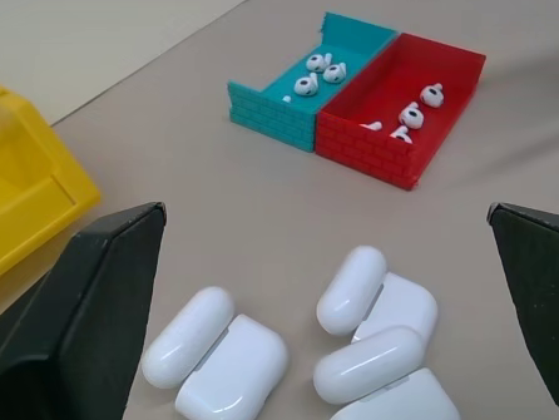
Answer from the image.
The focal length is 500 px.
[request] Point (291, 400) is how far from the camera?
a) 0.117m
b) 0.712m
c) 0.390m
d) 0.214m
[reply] d) 0.214m
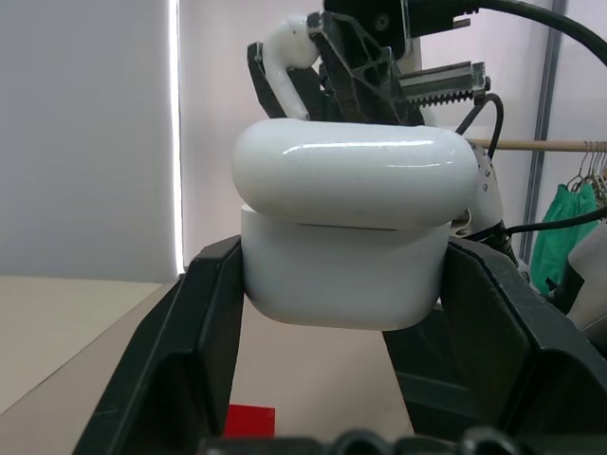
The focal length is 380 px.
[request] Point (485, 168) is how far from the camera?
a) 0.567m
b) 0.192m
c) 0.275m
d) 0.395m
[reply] c) 0.275m
